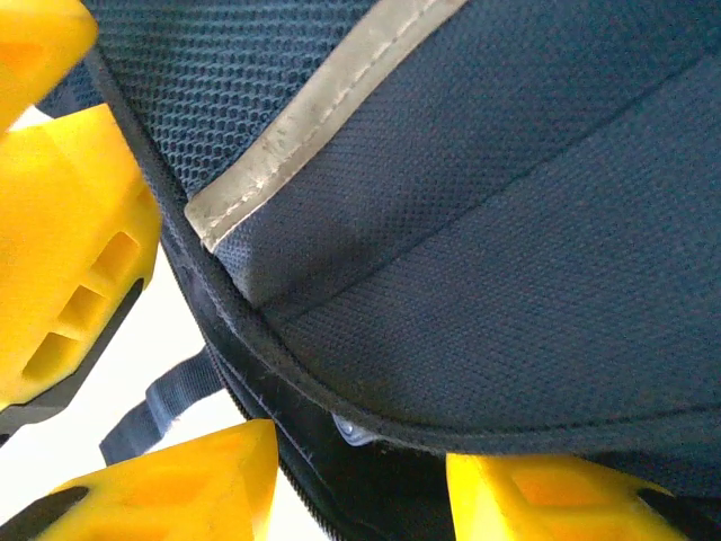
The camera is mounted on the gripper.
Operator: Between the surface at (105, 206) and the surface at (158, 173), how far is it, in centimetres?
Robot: Roughly 1.4 cm.
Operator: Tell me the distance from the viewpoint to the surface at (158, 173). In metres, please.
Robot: Roughly 0.087 m from the viewpoint.
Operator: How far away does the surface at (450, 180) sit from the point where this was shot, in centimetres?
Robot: Approximately 7.1 cm.
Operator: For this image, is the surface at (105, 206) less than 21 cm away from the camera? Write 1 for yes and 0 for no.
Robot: 1
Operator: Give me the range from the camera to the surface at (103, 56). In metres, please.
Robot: Maybe 0.088 m.
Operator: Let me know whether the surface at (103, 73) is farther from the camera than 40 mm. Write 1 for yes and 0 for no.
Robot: 1
